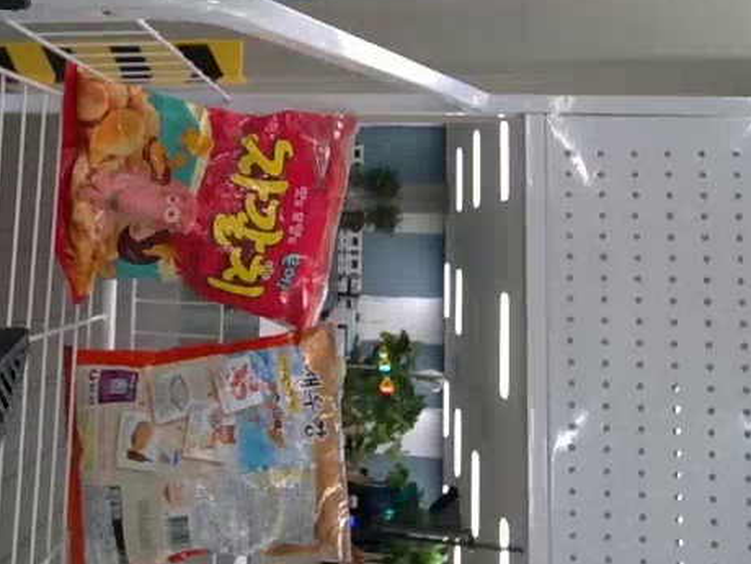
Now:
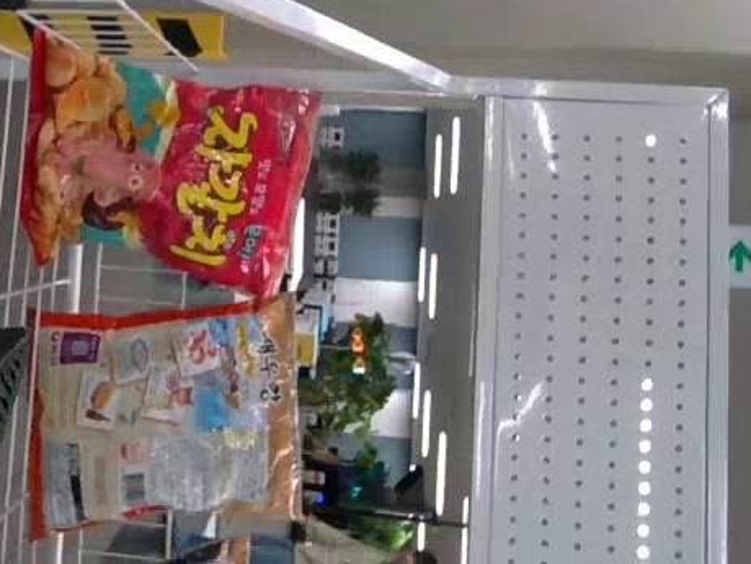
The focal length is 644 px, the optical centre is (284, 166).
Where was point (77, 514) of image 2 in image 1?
[120, 560]
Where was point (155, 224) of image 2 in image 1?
[192, 256]
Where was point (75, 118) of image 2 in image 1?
[110, 152]
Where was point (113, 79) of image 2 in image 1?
[146, 110]
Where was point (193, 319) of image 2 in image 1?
[233, 353]
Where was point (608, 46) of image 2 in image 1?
[634, 55]
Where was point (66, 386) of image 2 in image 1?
[105, 426]
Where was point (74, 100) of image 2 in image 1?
[107, 133]
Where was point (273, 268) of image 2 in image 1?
[312, 298]
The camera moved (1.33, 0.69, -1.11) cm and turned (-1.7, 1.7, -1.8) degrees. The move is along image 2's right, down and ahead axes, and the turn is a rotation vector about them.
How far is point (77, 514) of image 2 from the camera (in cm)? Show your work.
Same point in image 1: (120, 560)
Lens distortion: small
Corrected for the turn = (120, 560) rotated by (1.7, -1.7, 1.8) degrees = (91, 532)
Disparity in y = 532 - 514 = 18 px
Pixels from centre = 532 - 166 = 366 px
Depth = (focal length · move down - pixels from centre · move ahead) / disparity = (644 · 0.69 - 366 · (-1.11)) / 18 = (444.36 - (-406.26)) / 18 = 850.62 / 18 = 47.3 cm
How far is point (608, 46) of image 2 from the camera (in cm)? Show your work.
Same point in image 1: (634, 55)
Lens distortion: small
Corrected for the turn = (634, 55) rotated by (1.7, -1.7, 1.8) degrees = (615, 48)
Disparity in x = 615 - 608 = 7 px, too small to triangulate
Depth by eye ≈ 147.1 cm
